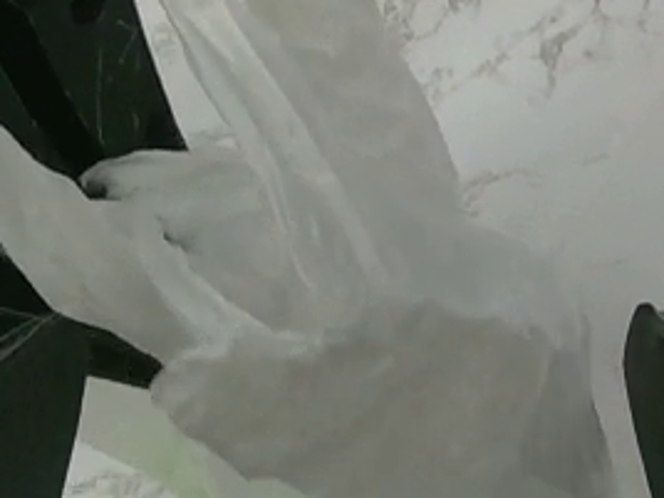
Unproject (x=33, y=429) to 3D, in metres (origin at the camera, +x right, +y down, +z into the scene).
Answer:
(-0.039, 0.024, 0.130)

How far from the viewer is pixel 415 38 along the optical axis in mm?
570

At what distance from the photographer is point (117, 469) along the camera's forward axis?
0.472 meters

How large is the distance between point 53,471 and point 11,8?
0.070 m

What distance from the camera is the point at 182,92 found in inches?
23.26

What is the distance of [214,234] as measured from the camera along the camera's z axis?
18.2cm

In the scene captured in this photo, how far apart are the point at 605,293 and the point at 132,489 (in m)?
0.239

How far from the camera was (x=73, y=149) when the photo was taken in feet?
0.569

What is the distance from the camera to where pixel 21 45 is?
0.155m

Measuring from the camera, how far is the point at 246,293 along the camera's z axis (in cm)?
18.1

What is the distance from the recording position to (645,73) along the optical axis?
1.648 ft

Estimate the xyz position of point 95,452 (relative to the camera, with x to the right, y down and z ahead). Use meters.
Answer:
(-0.115, 0.099, 0.481)

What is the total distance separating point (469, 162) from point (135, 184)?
35.1cm

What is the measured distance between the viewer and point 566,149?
1.612 feet

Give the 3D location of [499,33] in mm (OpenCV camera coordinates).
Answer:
(96, -124, 550)

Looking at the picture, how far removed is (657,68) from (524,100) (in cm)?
7.2
